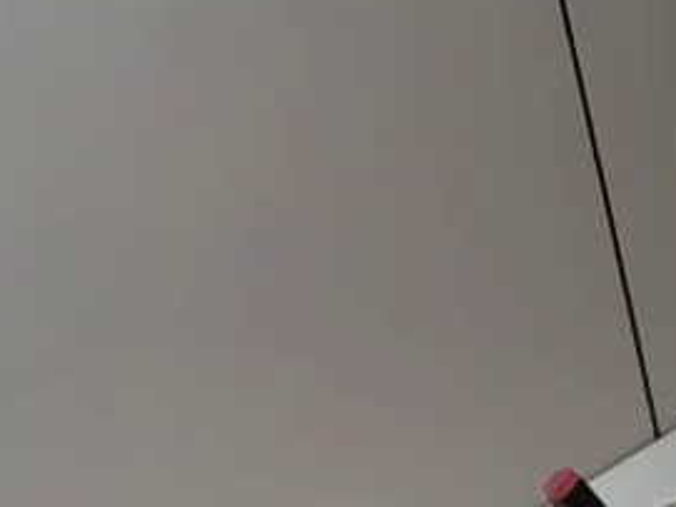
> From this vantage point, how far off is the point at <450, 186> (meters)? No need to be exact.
0.53 meters
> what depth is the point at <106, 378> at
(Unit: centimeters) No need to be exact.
48 centimeters
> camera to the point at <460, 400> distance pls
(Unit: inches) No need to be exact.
22 inches
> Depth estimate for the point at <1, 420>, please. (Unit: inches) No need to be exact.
18 inches
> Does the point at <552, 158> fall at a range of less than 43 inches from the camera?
yes
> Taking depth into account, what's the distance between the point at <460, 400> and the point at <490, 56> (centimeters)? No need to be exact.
19 centimeters
